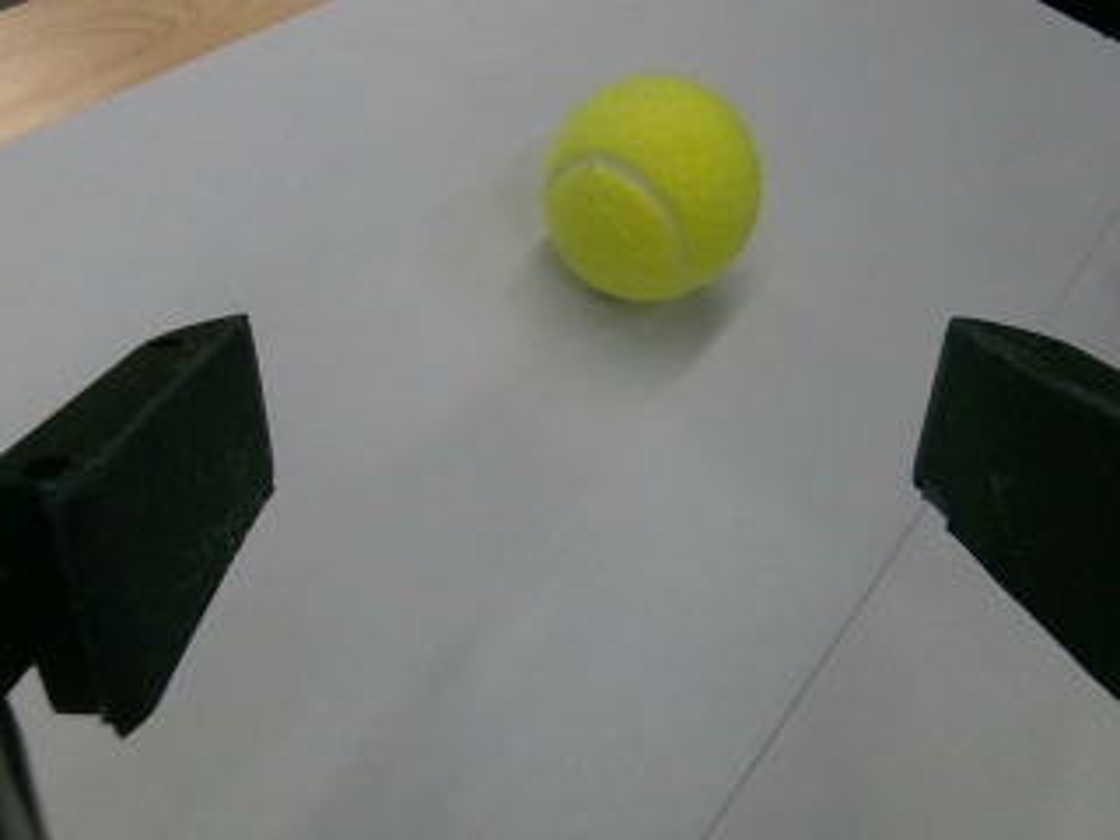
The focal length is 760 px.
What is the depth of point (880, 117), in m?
0.33
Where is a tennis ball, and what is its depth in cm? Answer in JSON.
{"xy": [652, 166], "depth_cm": 20.6}
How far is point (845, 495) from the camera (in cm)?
22.8
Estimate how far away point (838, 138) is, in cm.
31.7
